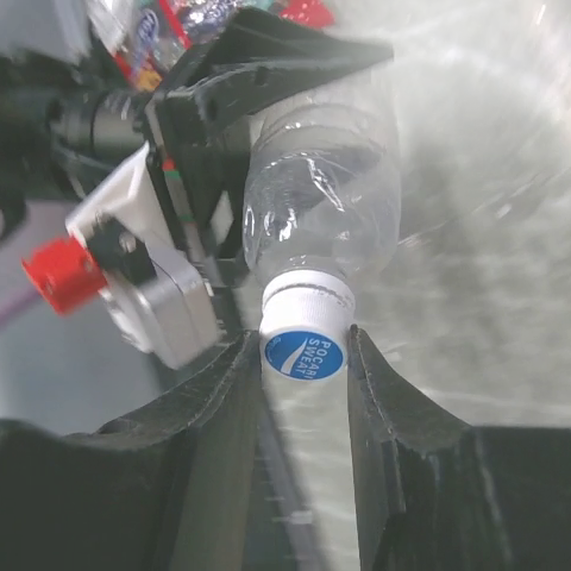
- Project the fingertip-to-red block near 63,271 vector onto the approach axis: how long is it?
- 1.2 centimeters
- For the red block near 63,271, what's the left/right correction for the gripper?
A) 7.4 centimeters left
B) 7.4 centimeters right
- A
